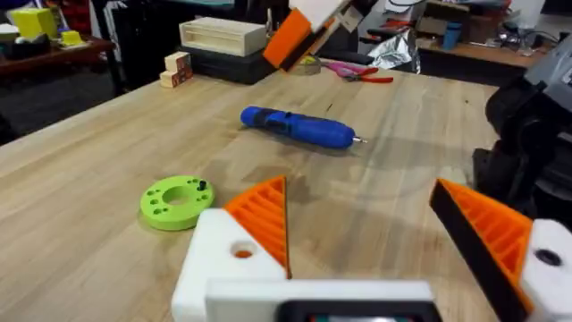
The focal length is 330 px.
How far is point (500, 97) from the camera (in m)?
0.374
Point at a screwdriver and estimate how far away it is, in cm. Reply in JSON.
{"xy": [328, 133], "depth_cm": 52.4}
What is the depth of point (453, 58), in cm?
184.8
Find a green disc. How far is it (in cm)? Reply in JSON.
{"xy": [175, 199], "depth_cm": 42.5}
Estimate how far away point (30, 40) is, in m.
1.203
